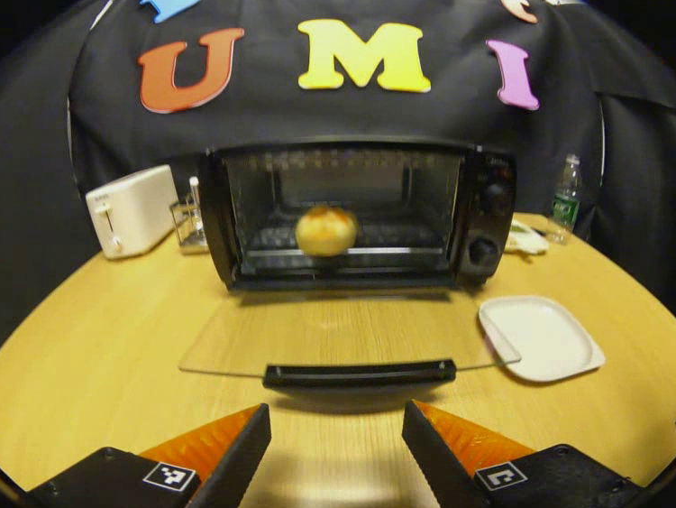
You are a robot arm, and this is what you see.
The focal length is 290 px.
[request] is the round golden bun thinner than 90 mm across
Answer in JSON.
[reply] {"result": true}
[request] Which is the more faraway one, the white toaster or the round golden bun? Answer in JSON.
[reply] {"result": "white toaster"}
